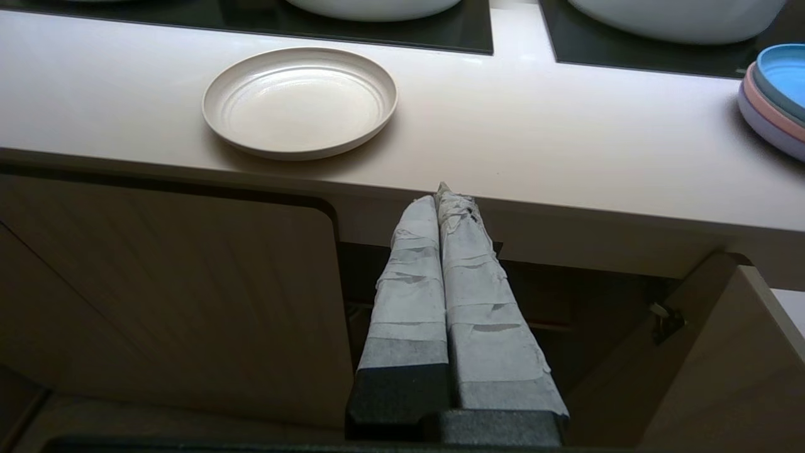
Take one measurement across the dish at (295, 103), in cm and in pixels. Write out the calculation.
Physical span: about 19.7 cm
Opposite edges: (202, 103), (396, 103)
Apparent span = 396 - 202 = 194 px
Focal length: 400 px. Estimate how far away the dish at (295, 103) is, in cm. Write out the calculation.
Distance = focal length * physical span / apparent span = 400 * 19.7 / 194 = 40.6 cm
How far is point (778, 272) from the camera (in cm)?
41.0
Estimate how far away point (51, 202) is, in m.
0.42
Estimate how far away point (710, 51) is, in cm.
58.6
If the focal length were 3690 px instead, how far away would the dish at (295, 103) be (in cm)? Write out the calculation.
Distance = focal length * physical span / apparent span = 3690 * 19.7 / 194 = 374.7 cm
